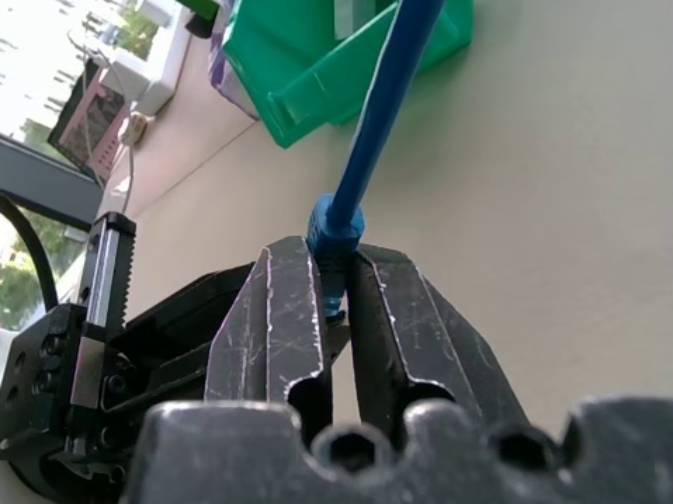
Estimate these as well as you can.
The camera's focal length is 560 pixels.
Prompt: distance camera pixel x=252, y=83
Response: about 11.3 inches

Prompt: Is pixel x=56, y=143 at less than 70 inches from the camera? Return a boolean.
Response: true

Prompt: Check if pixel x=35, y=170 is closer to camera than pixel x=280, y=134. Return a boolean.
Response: false

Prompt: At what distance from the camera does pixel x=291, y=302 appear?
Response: about 2.9 inches

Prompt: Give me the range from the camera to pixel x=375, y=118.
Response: about 3.0 inches

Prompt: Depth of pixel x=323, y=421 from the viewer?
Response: about 2.5 inches

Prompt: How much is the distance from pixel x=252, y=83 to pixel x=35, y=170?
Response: about 43.2 inches

